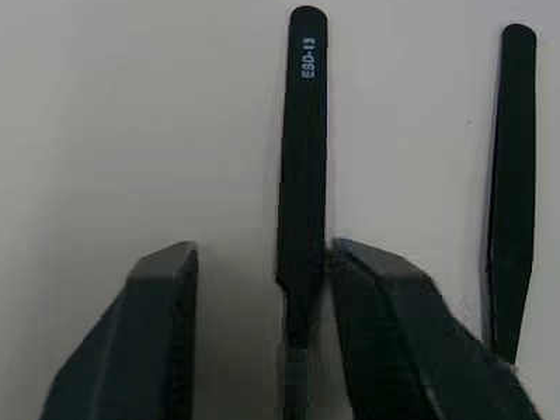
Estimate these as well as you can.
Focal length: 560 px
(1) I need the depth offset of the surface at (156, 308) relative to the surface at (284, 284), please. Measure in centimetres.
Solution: Looks like -3.4 centimeters.
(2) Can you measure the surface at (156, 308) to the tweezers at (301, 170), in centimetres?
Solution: Looks like 5.2 centimeters.
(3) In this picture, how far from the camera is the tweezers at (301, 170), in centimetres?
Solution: I'd say 11.1 centimeters.
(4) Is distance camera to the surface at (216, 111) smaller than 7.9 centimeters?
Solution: No.
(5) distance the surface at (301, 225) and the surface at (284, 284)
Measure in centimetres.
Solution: Close to 1.2 centimeters.
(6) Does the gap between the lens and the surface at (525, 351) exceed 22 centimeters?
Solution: No.
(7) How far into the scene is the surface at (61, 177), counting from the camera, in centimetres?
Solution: Roughly 11.0 centimeters.
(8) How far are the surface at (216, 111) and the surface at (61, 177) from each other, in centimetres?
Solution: It comes to 3.6 centimeters.
